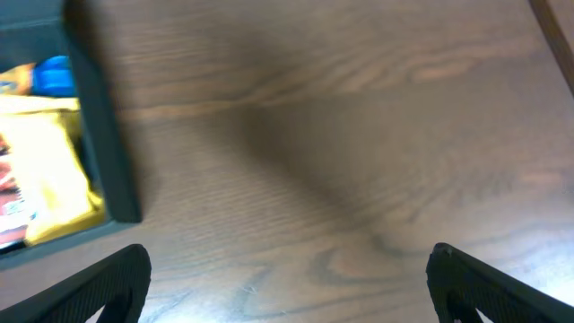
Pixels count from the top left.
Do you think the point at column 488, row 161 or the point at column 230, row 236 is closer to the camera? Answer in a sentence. Between the point at column 488, row 161 and the point at column 230, row 236, the lens is nearest to the point at column 230, row 236.
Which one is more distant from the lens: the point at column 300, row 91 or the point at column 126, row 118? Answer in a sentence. Given the point at column 300, row 91 and the point at column 126, row 118, the farther one from the lens is the point at column 300, row 91.
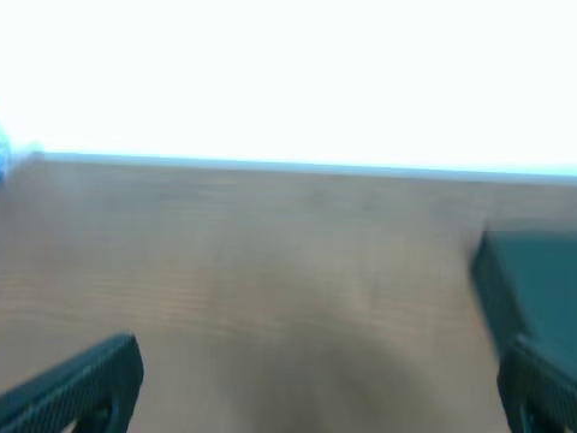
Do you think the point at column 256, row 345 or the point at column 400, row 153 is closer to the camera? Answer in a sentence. Between the point at column 256, row 345 and the point at column 400, row 153, the lens is nearest to the point at column 256, row 345.
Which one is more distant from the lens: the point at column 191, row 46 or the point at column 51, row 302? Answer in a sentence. Given the point at column 191, row 46 and the point at column 51, row 302, the farther one from the lens is the point at column 191, row 46.
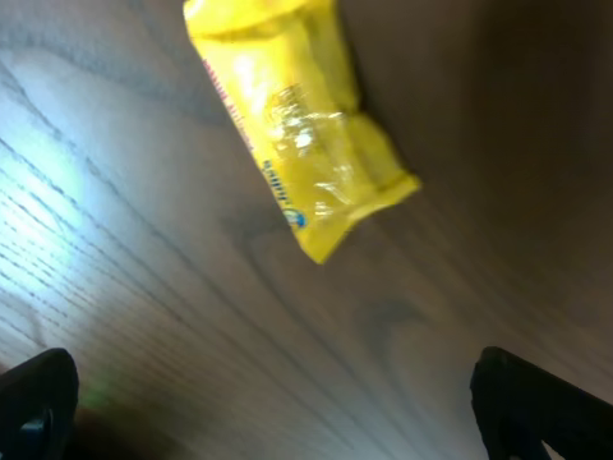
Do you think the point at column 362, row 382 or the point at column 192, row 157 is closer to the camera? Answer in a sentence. Between the point at column 362, row 382 and the point at column 192, row 157, the lens is nearest to the point at column 192, row 157.
